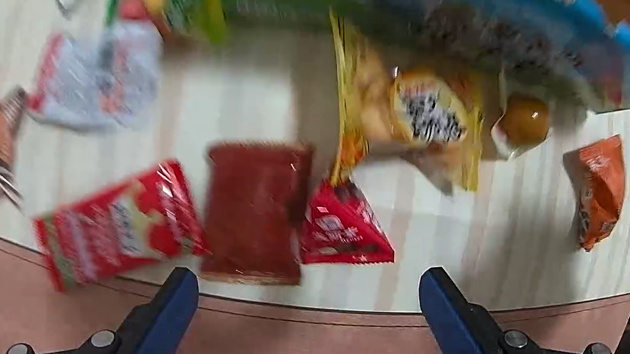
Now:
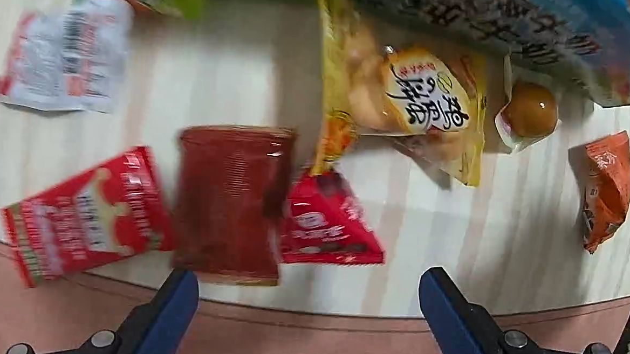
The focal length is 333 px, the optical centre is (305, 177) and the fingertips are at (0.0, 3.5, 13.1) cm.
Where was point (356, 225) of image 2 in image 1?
[369, 227]
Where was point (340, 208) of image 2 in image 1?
[354, 212]
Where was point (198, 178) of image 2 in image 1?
[226, 189]
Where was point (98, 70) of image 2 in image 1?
[131, 90]
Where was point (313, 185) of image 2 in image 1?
[331, 193]
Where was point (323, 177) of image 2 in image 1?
[340, 185]
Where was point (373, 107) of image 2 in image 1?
[382, 125]
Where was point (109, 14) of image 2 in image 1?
[141, 40]
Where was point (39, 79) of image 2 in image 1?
[72, 98]
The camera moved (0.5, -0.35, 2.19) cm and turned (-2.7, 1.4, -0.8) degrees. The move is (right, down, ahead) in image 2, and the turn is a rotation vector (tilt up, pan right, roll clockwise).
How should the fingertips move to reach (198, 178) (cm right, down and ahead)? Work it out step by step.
In image 1: (226, 189)
Lens distortion: too large to triangulate
Estimated depth: about 16.6 cm
Right of the camera: about -5.6 cm
Down from the camera: about 0.0 cm
Offset = (right, down, depth) - fingertips = (-5.6, 0.0, 16.6) - (0.0, 3.5, 13.1) = (-5.6, -3.5, 3.5) cm
Between the fingers? no
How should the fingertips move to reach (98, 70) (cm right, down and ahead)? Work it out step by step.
In image 1: (131, 90)
Lens distortion: too large to triangulate
Estimated depth: about 15.4 cm
Right of the camera: about -11.6 cm
Down from the camera: about -6.0 cm
Offset = (right, down, depth) - fingertips = (-11.6, -6.0, 15.4) - (0.0, 3.5, 13.1) = (-11.6, -9.5, 2.3) cm
Between the fingers? no
